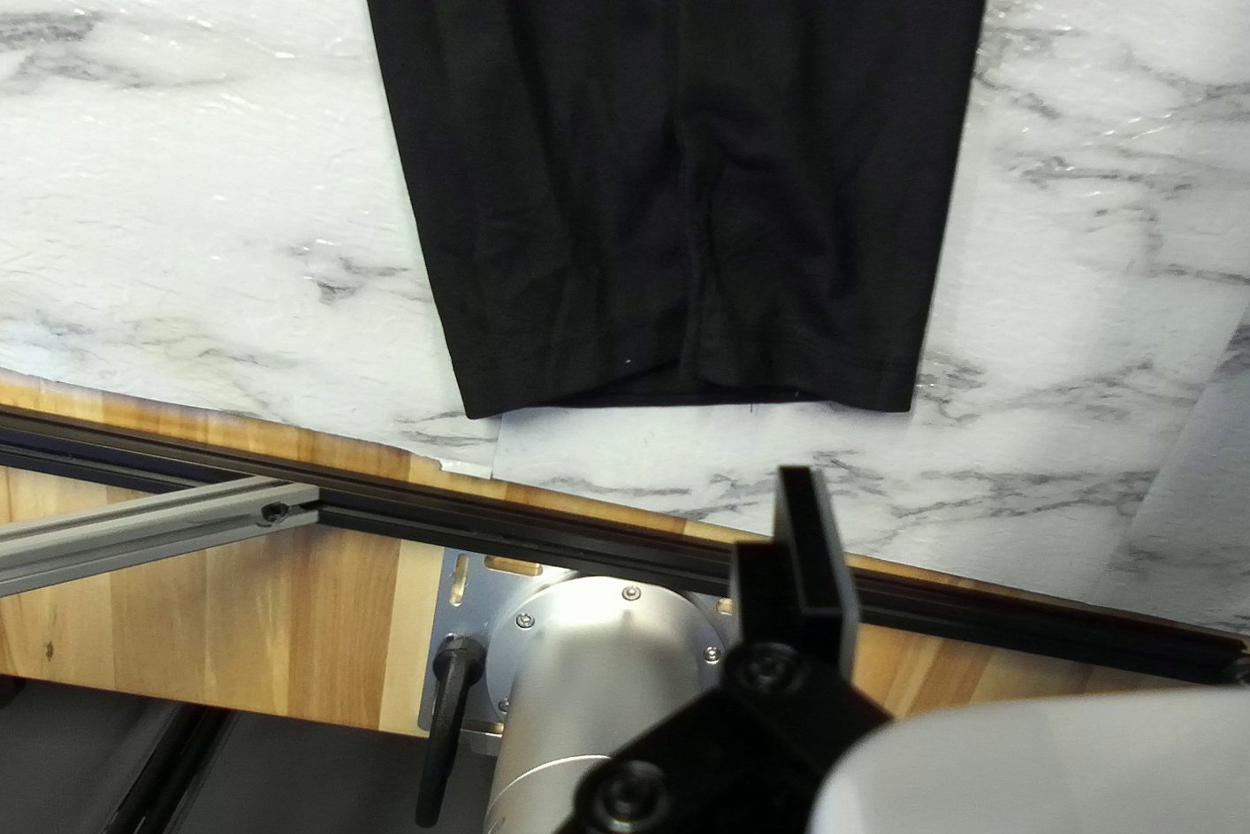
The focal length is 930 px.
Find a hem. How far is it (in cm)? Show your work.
Location: (679, 381)
Edges: (466, 372), (916, 365)
Span in pixels = √((916 - 466)² + (372 - 365)²) = 450 px
Physical span ≈ 19.4 cm
Distance = focal length · physical span / span in pixels = 930 · 19.4 / 450 = 40.1 cm
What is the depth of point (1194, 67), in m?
0.361
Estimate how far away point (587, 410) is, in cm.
42.0
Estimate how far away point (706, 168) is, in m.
0.367
